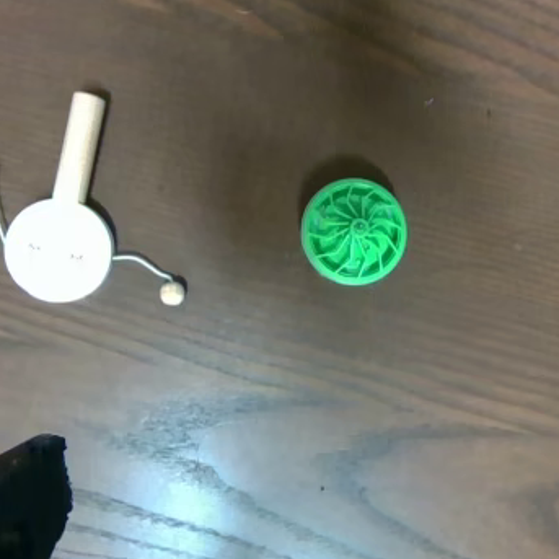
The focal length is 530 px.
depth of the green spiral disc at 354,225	25.1 cm
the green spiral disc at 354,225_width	5.1 cm
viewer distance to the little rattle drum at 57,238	25.7 cm
